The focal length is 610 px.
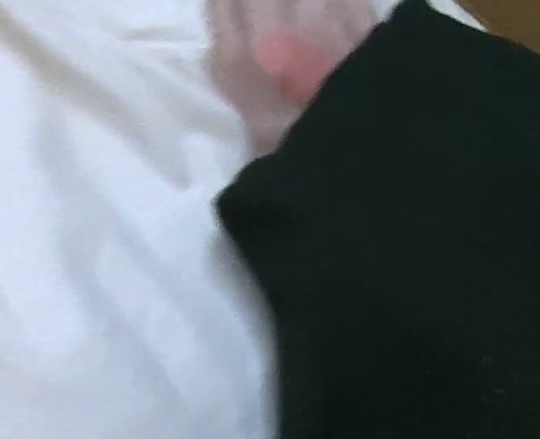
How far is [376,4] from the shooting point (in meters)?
0.32

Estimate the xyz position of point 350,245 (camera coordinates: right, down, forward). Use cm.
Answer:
(2.5, 0.8, 18.7)

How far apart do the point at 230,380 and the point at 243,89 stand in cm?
10.6

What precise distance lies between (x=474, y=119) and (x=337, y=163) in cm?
8.7

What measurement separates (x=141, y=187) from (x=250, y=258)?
0.124ft

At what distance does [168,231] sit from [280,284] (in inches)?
1.38

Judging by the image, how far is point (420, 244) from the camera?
0.678ft

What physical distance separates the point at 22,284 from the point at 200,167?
69 mm

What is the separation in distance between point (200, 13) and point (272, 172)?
0.08 m

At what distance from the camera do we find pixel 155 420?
5.59 inches

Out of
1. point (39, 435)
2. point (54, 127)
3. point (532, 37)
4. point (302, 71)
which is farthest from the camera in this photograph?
point (532, 37)

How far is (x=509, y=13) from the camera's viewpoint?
1.522 feet

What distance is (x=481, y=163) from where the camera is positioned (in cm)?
24.3

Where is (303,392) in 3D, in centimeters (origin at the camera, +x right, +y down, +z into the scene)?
(0.9, 4.8, 16.1)

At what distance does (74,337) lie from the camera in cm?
14.1

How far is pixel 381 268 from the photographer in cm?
18.9

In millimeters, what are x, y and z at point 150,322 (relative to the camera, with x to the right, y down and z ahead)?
(-31, 26, 154)

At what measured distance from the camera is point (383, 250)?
194 mm

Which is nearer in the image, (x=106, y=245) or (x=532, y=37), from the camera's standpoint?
(x=106, y=245)

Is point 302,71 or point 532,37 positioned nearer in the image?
point 302,71

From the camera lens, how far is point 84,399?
0.14m

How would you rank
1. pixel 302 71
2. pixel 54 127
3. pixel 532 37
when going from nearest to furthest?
pixel 54 127 < pixel 302 71 < pixel 532 37

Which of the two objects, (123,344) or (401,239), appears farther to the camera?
(401,239)
